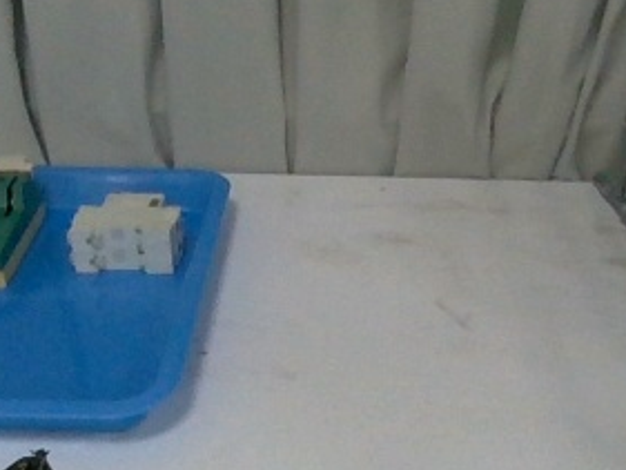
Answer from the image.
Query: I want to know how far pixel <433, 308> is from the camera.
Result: 615 mm
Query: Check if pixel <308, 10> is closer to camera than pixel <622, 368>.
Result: no
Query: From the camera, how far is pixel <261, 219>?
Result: 728 mm
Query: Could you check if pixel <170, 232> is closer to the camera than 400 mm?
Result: no
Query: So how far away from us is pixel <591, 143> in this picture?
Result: 760 mm
